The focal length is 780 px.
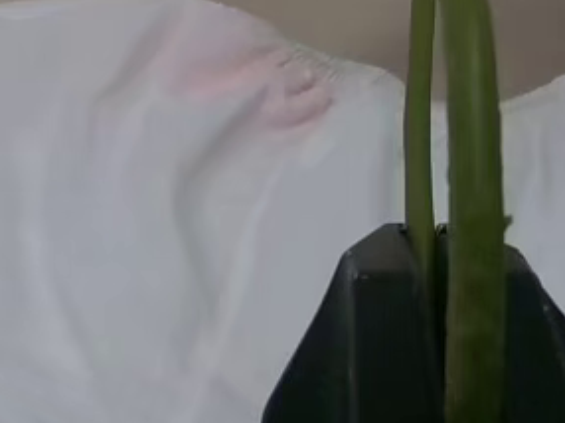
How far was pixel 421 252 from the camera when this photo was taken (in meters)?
0.078

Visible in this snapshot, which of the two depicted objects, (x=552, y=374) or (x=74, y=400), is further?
(x=74, y=400)

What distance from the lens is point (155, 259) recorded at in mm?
265

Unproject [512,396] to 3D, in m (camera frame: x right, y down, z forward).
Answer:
(0.019, 0.015, 0.062)

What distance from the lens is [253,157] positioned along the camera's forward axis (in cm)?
29.4

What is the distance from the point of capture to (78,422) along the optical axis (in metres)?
0.232

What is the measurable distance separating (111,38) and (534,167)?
0.590ft

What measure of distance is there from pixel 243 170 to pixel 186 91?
50 mm

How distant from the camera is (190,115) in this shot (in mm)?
309

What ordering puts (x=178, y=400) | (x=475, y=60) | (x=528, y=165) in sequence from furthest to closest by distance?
(x=528, y=165) > (x=178, y=400) > (x=475, y=60)

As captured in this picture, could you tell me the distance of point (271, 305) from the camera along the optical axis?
24.7 cm

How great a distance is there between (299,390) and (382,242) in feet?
0.075

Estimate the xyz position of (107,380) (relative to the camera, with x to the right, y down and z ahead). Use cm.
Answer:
(-5.3, 5.1, 24.0)

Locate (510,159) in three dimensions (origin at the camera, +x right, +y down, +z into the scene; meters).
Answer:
(0.088, -0.021, 0.295)

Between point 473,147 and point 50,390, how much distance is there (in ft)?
0.679

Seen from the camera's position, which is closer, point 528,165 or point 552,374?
point 552,374

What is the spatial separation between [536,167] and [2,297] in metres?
0.198

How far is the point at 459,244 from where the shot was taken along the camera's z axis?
0.212 ft

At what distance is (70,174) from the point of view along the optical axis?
0.981 feet

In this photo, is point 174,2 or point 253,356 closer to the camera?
point 253,356

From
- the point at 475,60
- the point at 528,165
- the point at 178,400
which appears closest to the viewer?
the point at 475,60

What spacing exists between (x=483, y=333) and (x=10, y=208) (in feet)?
0.859

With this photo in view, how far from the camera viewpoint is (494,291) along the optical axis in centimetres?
6.4
